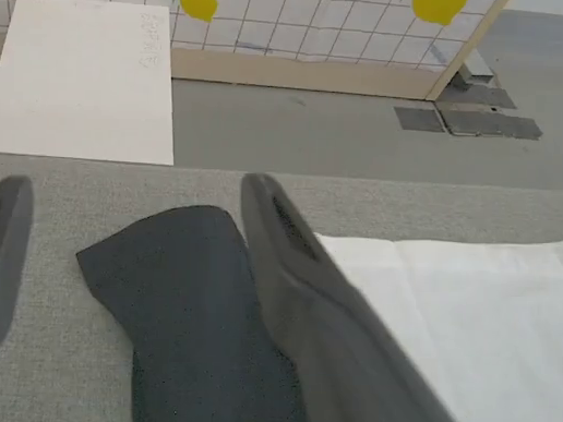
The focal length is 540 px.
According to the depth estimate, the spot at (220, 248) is 277 mm from the camera.
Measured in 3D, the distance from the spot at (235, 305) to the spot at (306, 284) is 179 mm.
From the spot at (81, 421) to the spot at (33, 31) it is 585 mm.
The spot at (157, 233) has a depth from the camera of 281 mm.
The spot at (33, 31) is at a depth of 643 mm.
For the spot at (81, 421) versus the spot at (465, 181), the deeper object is the spot at (465, 181).
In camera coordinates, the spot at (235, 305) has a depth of 260 mm.
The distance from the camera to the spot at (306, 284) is 86 mm.
